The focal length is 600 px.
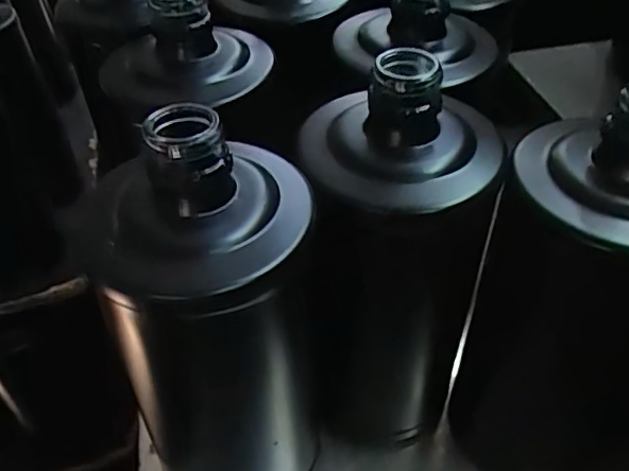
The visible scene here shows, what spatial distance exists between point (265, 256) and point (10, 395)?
1.501 ft

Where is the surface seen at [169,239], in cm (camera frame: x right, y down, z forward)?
(-4.7, 0.1, 19.2)

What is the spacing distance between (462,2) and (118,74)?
18.6cm

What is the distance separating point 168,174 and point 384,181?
0.077 m

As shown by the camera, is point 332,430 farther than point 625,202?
Yes

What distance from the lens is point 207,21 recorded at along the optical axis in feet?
0.876

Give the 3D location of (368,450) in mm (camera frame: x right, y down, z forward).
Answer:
(29, 118, 327)

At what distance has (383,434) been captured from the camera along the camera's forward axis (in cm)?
32.4

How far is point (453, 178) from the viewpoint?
215 mm

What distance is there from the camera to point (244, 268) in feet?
0.615

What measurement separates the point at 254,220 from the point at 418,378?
15.4cm

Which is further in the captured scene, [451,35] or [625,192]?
[451,35]

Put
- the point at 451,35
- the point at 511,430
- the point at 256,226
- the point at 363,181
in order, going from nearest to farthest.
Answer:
the point at 256,226
the point at 363,181
the point at 451,35
the point at 511,430

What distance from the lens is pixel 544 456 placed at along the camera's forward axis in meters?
0.309

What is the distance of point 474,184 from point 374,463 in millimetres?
184

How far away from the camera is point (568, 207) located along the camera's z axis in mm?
208

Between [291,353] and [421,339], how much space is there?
64 mm

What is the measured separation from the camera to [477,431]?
1.046ft

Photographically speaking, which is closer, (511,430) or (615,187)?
(615,187)

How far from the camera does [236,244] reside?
0.633ft

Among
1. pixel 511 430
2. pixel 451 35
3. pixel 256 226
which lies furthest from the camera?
pixel 511 430

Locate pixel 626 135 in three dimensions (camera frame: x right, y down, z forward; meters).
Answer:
(0.106, -0.034, 0.204)

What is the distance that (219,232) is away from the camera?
0.195 m
